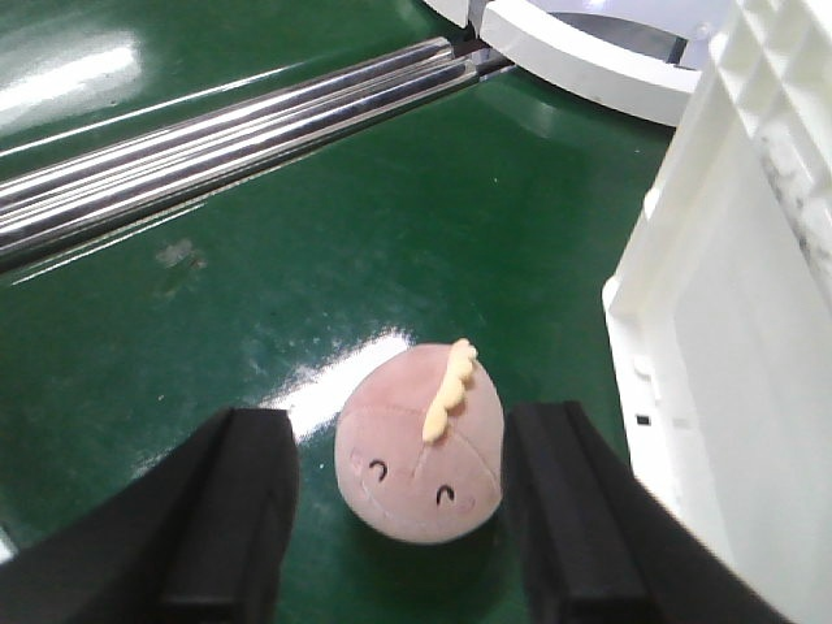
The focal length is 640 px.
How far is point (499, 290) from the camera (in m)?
0.420
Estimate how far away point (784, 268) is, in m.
0.249
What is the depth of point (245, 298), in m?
0.409
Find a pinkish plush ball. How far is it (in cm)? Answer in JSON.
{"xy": [420, 425], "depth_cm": 27.1}
